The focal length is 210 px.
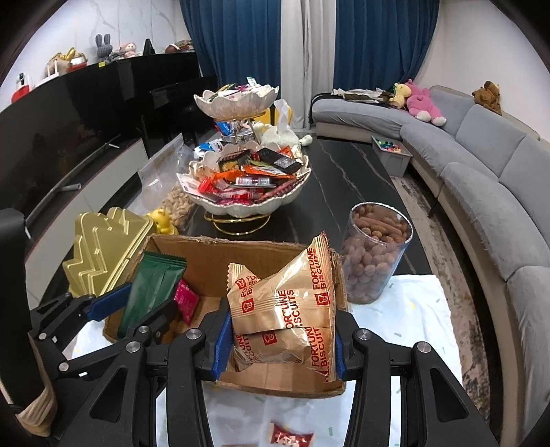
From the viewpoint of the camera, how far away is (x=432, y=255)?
880mm

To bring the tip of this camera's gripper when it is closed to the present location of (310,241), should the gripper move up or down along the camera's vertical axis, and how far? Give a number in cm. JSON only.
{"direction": "up", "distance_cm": 2.7}

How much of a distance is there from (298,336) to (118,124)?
1907 millimetres

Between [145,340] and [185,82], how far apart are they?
2.053 metres

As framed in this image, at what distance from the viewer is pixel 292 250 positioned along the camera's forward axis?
0.740 ft

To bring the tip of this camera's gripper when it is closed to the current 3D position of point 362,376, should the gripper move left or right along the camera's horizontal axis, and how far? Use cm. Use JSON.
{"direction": "right", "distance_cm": 2.7}

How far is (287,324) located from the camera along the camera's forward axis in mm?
85

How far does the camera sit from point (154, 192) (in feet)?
1.327

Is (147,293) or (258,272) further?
(258,272)

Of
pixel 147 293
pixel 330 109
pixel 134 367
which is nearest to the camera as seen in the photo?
pixel 134 367

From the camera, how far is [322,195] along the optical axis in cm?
55.1

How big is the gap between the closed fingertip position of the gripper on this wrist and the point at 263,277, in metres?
0.136

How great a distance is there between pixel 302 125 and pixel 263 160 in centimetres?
201.4

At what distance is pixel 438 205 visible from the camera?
1.030m

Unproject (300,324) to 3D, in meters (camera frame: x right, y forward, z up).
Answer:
(0.010, 0.085, -0.038)

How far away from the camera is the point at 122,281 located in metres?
0.259

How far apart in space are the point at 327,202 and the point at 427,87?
8.588 feet

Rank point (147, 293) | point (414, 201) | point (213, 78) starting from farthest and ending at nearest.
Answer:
point (213, 78)
point (414, 201)
point (147, 293)

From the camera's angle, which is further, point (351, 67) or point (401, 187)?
point (351, 67)

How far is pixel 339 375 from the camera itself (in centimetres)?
6.4

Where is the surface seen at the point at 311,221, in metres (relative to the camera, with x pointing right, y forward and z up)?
(0.076, 0.480, 0.033)

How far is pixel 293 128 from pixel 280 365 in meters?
2.394

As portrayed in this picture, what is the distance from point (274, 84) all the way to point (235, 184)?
216.2 centimetres

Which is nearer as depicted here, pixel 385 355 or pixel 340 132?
pixel 385 355

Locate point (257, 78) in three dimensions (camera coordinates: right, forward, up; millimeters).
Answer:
(-225, 1841, 1728)

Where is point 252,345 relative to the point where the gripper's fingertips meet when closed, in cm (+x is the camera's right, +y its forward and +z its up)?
(-1.3, -3.9, -1.5)

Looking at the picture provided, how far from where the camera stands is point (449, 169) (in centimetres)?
79.4
